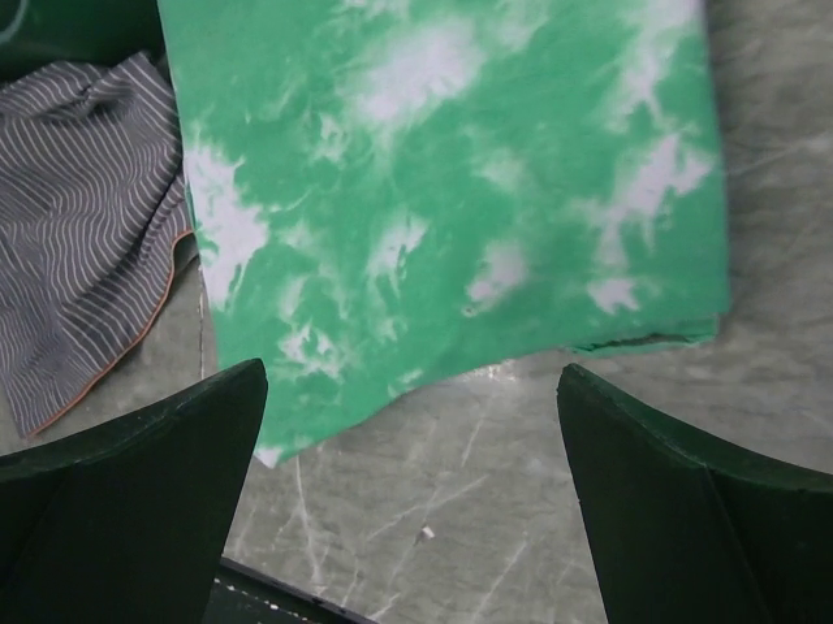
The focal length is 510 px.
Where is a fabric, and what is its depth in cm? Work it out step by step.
Pixel: (94, 211)
Endpoints: (95, 66), (95, 381)
Size in pixels = 381 - 66 = 315 px
Physical size ~ 21.0 cm
Distance from the camera = focal length * physical size / size in pixels = 510 * 21.0 / 315 = 34.0 cm
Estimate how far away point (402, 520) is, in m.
0.299
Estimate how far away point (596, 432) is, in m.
0.114
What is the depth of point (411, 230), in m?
0.230
